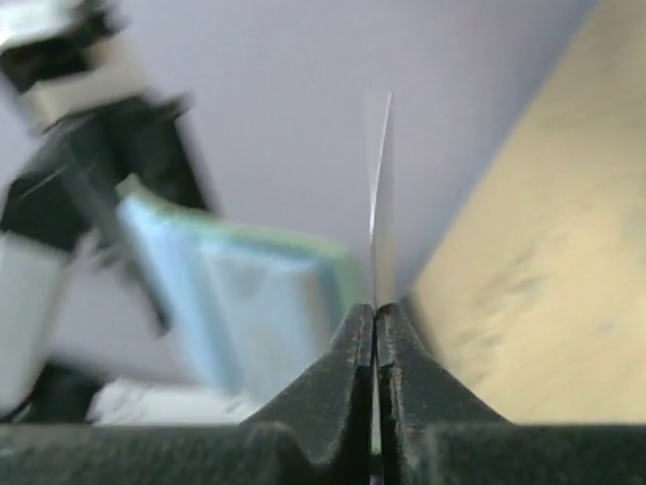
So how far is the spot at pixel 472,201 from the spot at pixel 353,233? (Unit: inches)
6.9
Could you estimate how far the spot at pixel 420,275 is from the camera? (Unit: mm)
839
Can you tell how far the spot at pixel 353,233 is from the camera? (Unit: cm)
86.5
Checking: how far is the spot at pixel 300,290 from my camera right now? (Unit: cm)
21.6
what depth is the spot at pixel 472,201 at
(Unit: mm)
779
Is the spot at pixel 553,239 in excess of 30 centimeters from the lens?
Yes
